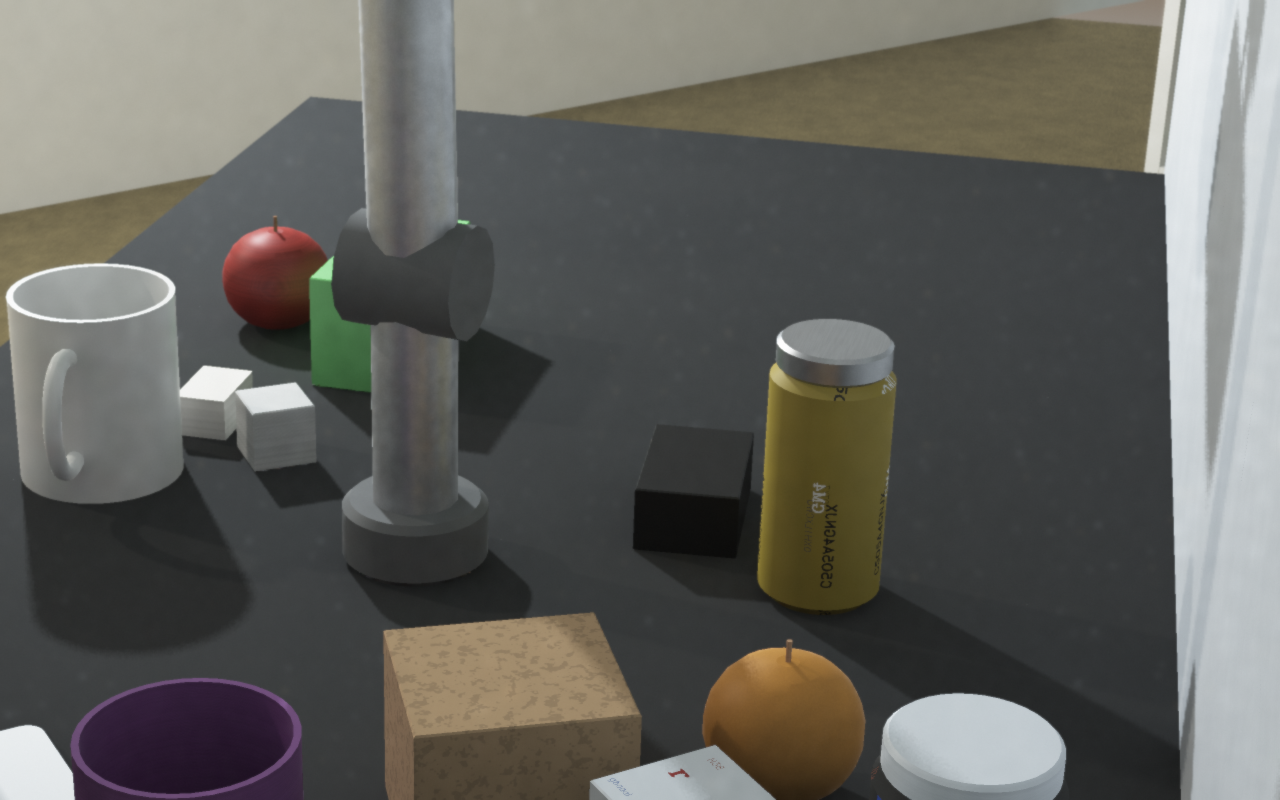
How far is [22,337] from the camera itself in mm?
1243

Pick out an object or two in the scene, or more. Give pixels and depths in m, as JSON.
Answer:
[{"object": "box", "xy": [505, 710], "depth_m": 0.931}, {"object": "jar", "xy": [826, 466], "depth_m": 1.140}]

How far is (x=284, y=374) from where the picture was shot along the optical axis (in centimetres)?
144.5

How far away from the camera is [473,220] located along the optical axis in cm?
172.7

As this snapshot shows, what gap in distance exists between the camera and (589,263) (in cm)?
165.0

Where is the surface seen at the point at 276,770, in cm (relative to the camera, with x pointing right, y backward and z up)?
(-13.8, -87.9, -14.1)

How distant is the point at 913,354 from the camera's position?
4.957 feet

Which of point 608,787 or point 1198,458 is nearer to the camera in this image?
point 608,787

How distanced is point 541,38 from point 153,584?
11.050ft

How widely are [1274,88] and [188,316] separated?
31.69 inches

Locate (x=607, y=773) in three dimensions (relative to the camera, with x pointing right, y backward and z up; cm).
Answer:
(-1.3, -93.9, -15.2)

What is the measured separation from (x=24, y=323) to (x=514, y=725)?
45.6cm

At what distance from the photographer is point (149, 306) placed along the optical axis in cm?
130.8

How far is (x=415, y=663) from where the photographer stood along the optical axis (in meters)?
0.96

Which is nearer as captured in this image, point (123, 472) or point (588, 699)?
point (588, 699)

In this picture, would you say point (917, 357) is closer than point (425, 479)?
No

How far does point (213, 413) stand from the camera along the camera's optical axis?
1346mm

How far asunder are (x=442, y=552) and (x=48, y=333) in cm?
24.7
